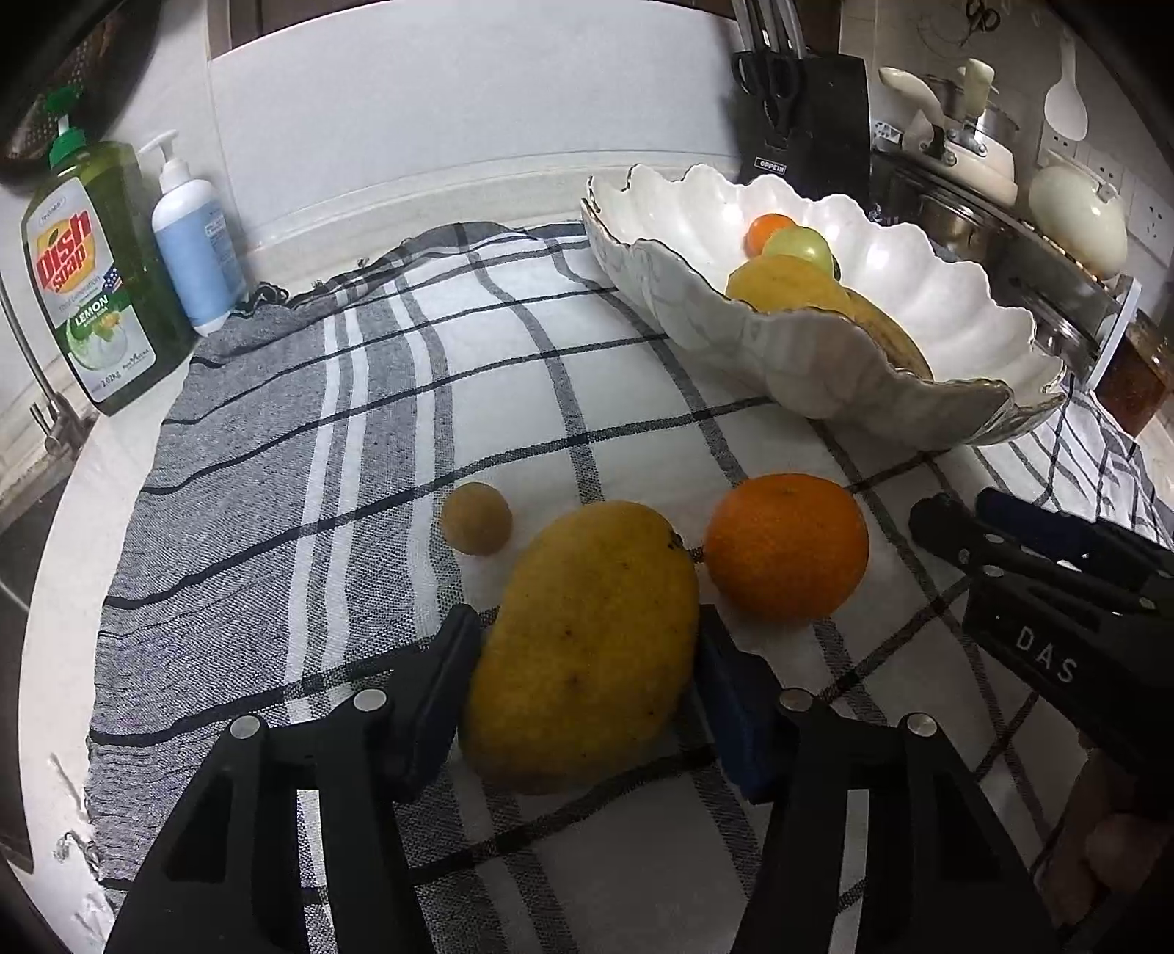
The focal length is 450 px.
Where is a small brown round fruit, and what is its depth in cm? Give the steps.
Position in the image: (475, 514)
Endpoints: (476, 482), (476, 555)
Size in pixels = 555 - 482 = 73 px
Real size ≈ 2.2 cm
Depth = focal length · real size / size in pixels = 450 · 2.2 / 73 = 13.6 cm
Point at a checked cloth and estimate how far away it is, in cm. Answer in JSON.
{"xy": [287, 555], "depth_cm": 13.9}
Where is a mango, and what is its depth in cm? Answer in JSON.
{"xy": [585, 667], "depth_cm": 8.6}
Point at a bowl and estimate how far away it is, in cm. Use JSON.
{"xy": [703, 210], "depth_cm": 27.0}
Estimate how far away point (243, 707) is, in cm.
10.2
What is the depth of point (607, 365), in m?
0.206
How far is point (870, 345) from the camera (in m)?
0.105
